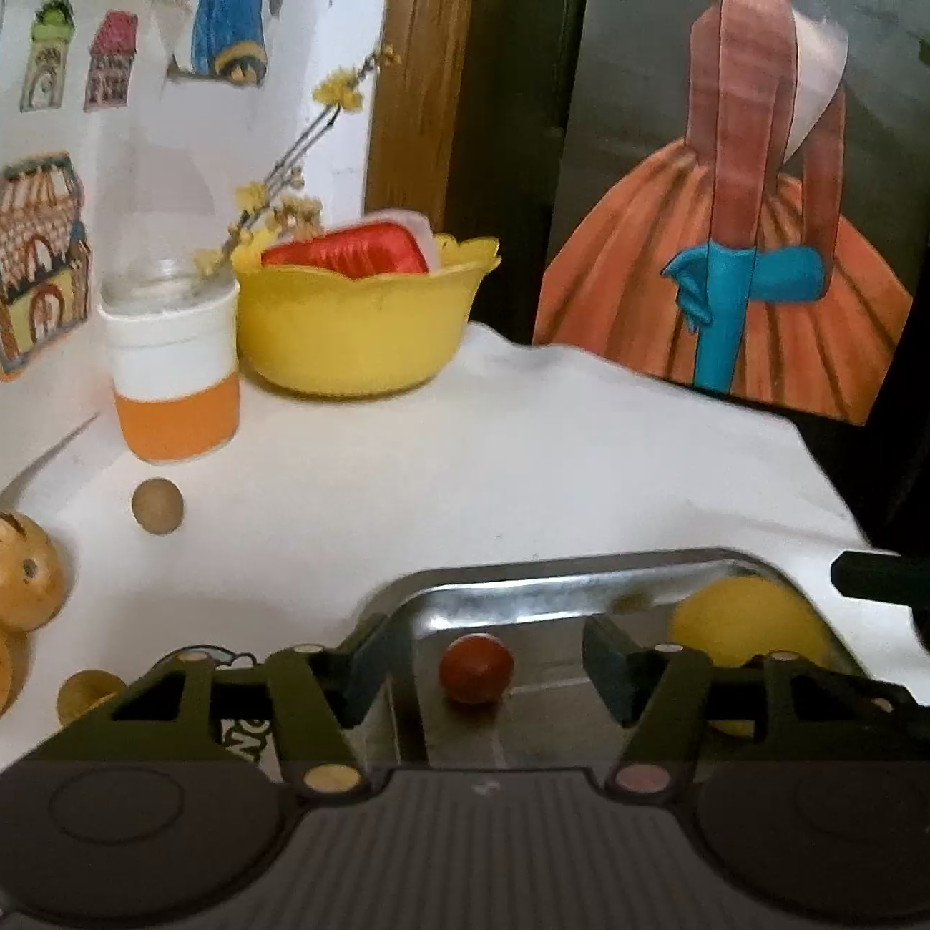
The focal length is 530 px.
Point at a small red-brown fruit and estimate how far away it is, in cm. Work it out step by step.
Position in the image: (475, 671)
Edges: (438, 672), (514, 672)
Size in the image = 514 - 438 = 76 px
True size ≈ 2.6 cm
Distance from the camera = focal length * true size / size in the image = 530 * 2.6 / 76 = 18.1 cm
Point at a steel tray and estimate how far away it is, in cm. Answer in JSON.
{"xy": [554, 572], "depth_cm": 22.0}
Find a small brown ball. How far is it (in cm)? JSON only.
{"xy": [157, 504], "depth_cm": 21.4}
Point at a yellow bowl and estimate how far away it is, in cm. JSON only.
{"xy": [355, 322], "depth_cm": 29.1}
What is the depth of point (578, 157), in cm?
56.9
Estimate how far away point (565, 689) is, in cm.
18.7
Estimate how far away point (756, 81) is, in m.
0.470
